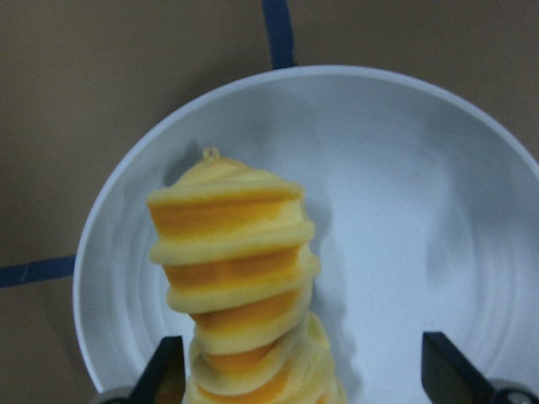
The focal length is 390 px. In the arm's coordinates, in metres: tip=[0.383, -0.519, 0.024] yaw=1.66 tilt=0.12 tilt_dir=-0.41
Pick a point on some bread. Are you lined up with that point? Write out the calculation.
Bread: pixel (237, 278)
Going straight down, the gripper lands at: (300, 345)
Gap right in the picture ≈ -0.022 m
Gap up in the picture ≈ 0.040 m
Picture right, in the arm's axes = (cos(yaw), sin(yaw)) = (cos(1.66), sin(1.66)) = (-0.089, 0.996)
Picture up, in the arm's axes = (-sin(yaw), cos(yaw)) = (-0.996, -0.089)
Move = gap right · picture right + gap up · picture up = -0.022 · (-0.089, 0.996) + 0.040 · (-0.996, -0.089) = (-0.038, -0.025) m
Goal = tip + move = (0.383, -0.519) + (-0.038, -0.025) = (0.345, -0.544) m
Length of the move = √((-0.038)² + (-0.025)²) = 0.045 m
Lined up (within 0.02 m)? 0.045 ≥ 0.02, so no
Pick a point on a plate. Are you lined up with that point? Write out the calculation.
Plate: pixel (404, 211)
Going straight down, the gripper lands at: (300, 345)
Gap right in the picture ≈ 0.045 m
Gap up in the picture ≈ 0.051 m
Picture right, in the arm's axes = (cos(yaw), sin(yaw)) = (cos(1.66), sin(1.66)) = (-0.089, 0.996)
Picture up, in the arm's axes = (-sin(yaw), cos(yaw)) = (-0.996, -0.089)
Move = gap right · picture right + gap up · picture up = 0.045 · (-0.089, 0.996) + 0.051 · (-0.996, -0.089) = (-0.055, 0.040) m
Goal = tip + move = (0.383, -0.519) + (-0.055, 0.040) = (0.328, -0.479) m
Length of the move = √((-0.055)² + 0.040²) = 0.068 m
Lined up (within 0.02 m)? 0.068 ≥ 0.02, so no
